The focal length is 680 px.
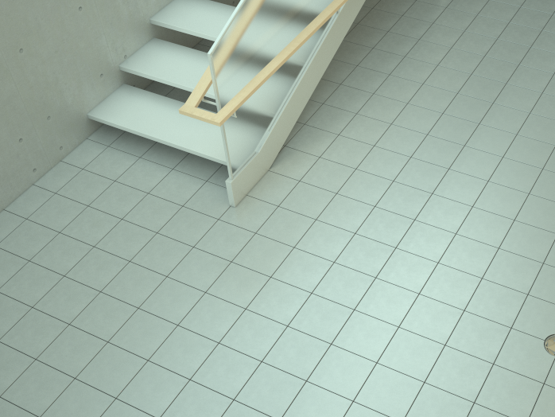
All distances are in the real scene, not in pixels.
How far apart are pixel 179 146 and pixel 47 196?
1.08 m

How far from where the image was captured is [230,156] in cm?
506

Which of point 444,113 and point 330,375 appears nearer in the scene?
point 330,375

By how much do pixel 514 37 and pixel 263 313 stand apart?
156 inches

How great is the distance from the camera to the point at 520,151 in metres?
5.52

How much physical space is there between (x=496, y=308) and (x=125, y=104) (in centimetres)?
348

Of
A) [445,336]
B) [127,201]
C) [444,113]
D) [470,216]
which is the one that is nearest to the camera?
[445,336]

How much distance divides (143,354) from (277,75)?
7.54 feet

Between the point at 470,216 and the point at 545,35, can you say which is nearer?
the point at 470,216

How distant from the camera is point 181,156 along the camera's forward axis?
5786mm

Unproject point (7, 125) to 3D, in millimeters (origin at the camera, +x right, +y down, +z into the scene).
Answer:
(-1928, -547, 5335)

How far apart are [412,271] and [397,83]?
2264mm

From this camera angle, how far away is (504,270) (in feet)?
15.0

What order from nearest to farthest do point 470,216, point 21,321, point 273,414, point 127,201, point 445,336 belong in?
point 273,414 < point 445,336 < point 21,321 < point 470,216 < point 127,201

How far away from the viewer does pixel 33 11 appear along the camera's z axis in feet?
17.5

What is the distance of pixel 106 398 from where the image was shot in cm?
405

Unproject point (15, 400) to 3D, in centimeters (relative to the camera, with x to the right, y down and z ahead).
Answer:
(-160, 116, 409)

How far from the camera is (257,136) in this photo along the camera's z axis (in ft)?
17.5

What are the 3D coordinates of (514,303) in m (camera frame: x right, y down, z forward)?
(1.55, 0.60, 4.35)

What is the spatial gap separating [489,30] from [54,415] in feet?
17.3

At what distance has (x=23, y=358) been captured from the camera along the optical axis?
14.2 feet

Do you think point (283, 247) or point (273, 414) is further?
point (283, 247)

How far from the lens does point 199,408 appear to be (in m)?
3.93
